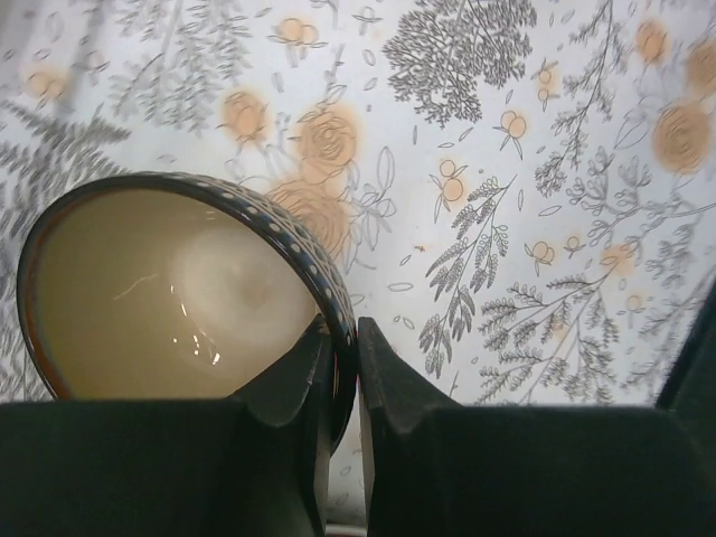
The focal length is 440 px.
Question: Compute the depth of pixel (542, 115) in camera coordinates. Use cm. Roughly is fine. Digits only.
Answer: 23

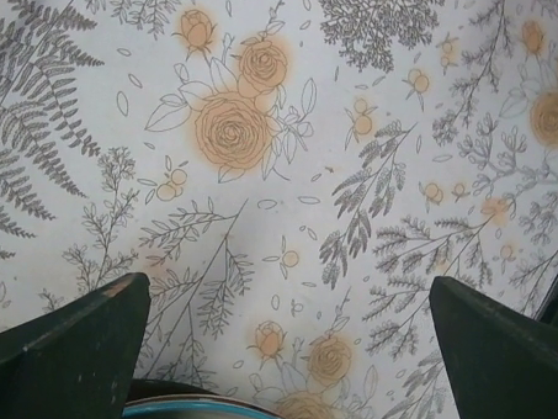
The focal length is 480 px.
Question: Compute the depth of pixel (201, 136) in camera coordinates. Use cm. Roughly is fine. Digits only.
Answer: 26

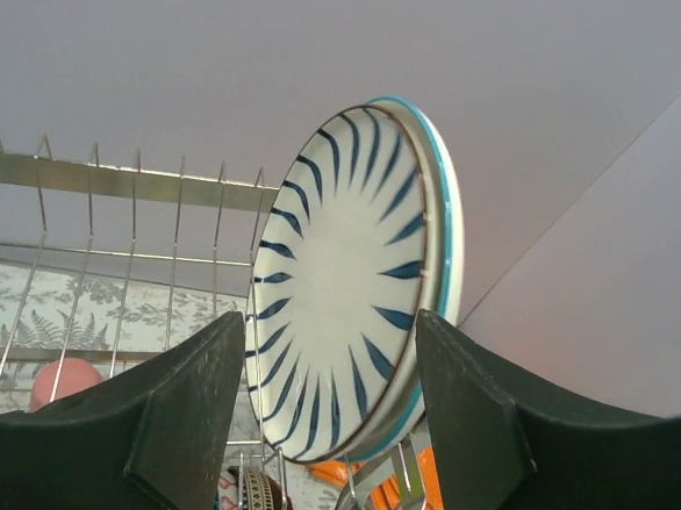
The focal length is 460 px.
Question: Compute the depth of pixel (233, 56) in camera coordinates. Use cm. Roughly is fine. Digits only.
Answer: 47

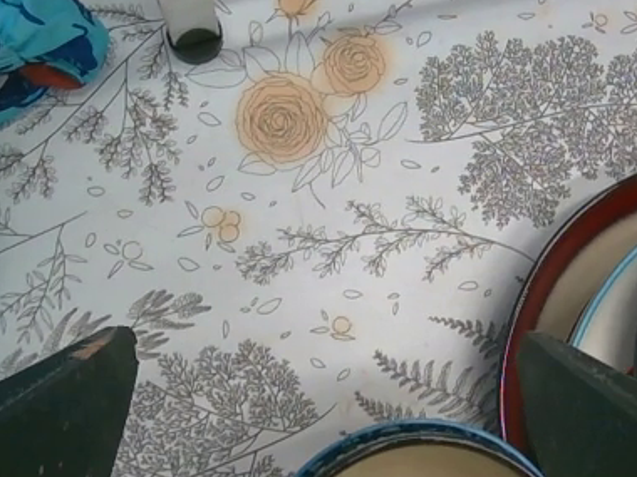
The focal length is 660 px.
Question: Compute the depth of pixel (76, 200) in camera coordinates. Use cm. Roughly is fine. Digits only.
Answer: 28

